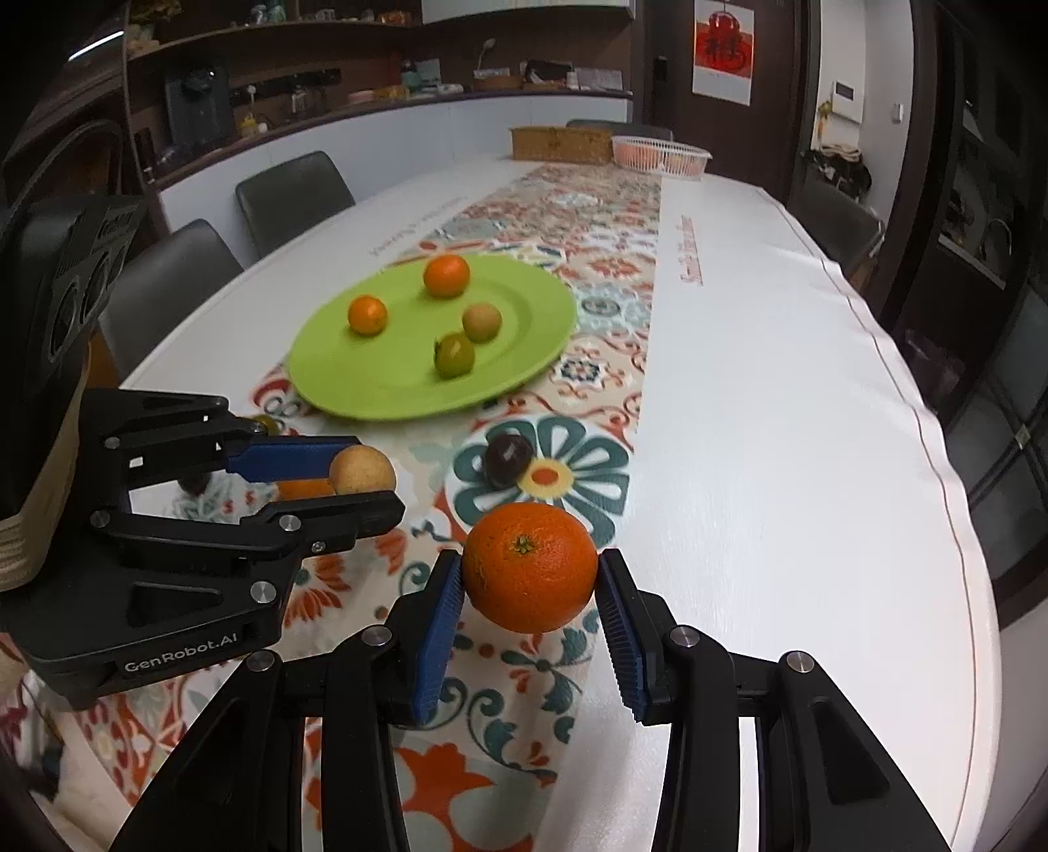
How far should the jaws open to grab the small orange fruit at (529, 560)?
38 mm
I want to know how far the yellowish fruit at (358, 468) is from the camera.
138 mm
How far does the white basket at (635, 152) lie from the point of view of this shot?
775 mm
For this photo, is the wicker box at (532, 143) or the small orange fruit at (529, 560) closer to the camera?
The small orange fruit
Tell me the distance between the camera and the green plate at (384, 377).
263 mm
